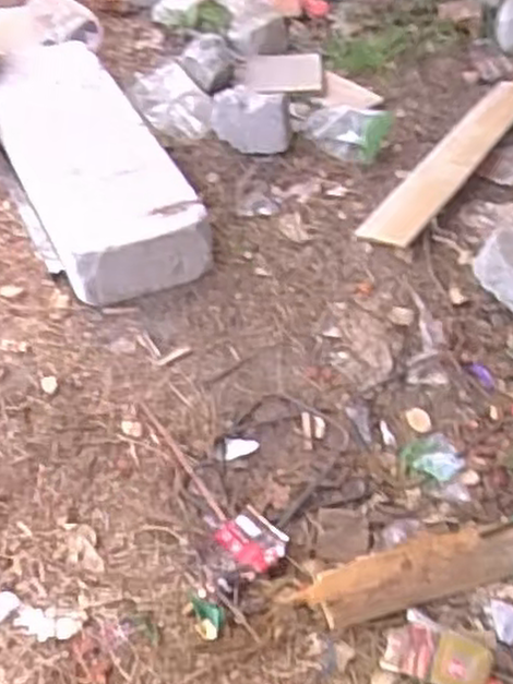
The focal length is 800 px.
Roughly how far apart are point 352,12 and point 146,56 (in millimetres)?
429

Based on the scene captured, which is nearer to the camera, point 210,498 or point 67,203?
point 210,498

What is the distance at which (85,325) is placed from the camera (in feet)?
3.61

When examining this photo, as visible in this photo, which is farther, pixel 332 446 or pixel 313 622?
pixel 332 446

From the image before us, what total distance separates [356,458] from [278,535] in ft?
0.49

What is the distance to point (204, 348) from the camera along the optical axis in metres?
1.08

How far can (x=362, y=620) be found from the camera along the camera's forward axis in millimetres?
827

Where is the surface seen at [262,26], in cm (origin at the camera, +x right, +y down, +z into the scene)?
(1.4, -60.4, 155.5)

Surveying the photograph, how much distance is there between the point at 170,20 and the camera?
1.70 meters

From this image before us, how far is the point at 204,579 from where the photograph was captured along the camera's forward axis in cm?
84.7

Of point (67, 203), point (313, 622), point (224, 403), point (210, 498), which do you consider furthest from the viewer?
point (67, 203)

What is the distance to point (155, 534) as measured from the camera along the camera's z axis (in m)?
0.88

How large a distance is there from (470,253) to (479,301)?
11.1 cm

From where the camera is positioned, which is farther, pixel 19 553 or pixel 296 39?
pixel 296 39

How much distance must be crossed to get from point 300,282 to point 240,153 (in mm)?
330

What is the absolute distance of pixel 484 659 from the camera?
78.3 cm

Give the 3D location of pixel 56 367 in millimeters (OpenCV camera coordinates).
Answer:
(-253, 33, 1038)

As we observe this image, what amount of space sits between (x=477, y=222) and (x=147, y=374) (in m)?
0.58

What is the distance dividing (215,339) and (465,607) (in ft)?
1.56

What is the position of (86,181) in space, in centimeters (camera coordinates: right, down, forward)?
(-23.9, -22.7, 116.2)

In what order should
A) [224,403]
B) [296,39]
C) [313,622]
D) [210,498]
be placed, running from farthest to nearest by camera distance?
[296,39] > [224,403] > [210,498] > [313,622]

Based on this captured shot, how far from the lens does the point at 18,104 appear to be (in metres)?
1.36

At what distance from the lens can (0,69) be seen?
137.5cm
